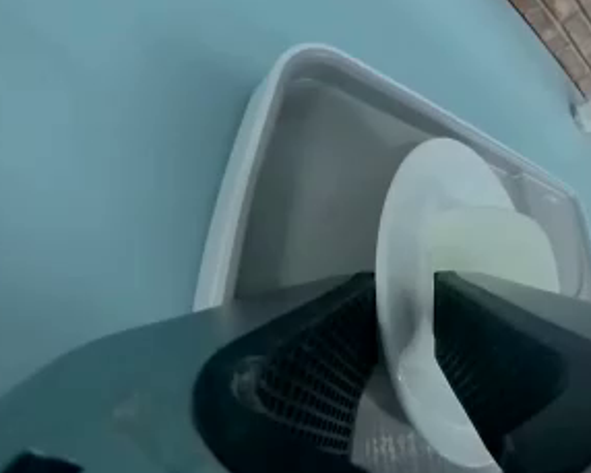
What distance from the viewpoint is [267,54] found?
14.0 cm

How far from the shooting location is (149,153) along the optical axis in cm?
11.3

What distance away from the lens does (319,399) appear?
0.299 ft

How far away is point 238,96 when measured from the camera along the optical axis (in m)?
0.130

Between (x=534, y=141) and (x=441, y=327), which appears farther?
(x=534, y=141)

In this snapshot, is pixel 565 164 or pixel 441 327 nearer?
pixel 441 327

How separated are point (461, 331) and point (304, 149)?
0.087 metres

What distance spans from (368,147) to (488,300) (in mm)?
86

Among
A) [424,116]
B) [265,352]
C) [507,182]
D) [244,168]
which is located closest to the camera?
[265,352]

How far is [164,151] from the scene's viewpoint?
11.5 centimetres

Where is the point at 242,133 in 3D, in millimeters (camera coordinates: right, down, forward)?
(-21, -37, 116)

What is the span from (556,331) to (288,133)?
0.110 meters

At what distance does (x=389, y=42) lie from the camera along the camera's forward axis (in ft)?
0.610

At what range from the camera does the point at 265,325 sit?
0.082 m

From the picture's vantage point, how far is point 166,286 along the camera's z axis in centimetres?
11.0

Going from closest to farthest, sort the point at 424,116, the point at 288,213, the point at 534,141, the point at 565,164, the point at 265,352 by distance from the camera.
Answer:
the point at 265,352 → the point at 288,213 → the point at 424,116 → the point at 534,141 → the point at 565,164

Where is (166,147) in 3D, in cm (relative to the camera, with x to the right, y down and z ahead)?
(-4.8, -2.9, 11.5)

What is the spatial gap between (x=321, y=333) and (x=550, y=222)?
0.762ft

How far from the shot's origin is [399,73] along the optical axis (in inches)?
7.22

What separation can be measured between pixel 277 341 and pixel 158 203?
0.066 m

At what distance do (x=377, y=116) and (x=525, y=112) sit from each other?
27.6cm

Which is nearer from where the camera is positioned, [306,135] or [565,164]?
[306,135]

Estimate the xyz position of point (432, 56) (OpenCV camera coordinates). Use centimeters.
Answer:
(10.8, -14.5, 20.9)
